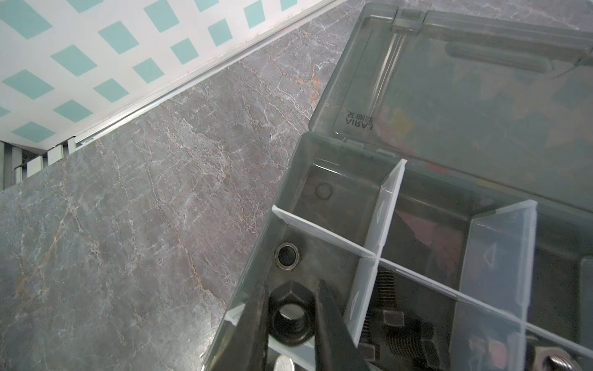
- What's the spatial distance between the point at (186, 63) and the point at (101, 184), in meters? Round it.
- 0.20 m
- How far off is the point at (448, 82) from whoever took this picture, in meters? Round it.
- 0.22 m
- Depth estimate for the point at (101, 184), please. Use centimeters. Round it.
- 24 cm
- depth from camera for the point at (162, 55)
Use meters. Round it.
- 0.30 m
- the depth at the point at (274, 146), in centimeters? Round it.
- 22 cm
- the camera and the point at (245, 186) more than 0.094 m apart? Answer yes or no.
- yes
